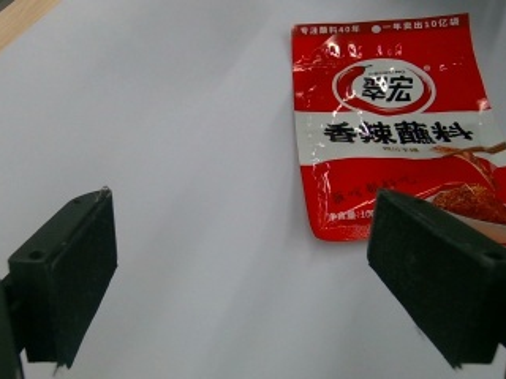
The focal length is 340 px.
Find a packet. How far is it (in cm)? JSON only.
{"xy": [397, 130], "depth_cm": 27.6}
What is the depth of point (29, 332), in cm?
6.7
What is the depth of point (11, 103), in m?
0.33
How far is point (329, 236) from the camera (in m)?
0.23
